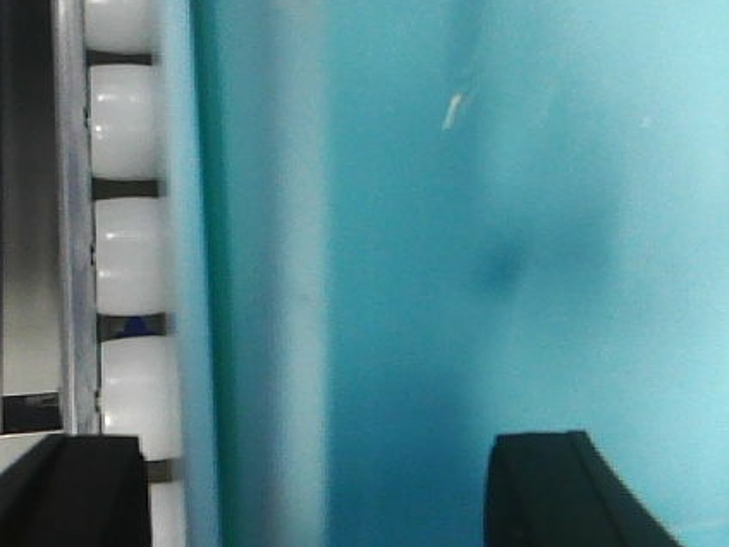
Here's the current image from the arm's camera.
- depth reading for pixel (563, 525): 92 millimetres
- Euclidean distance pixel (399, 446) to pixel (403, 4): 103 millimetres
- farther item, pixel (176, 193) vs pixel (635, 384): pixel (635, 384)
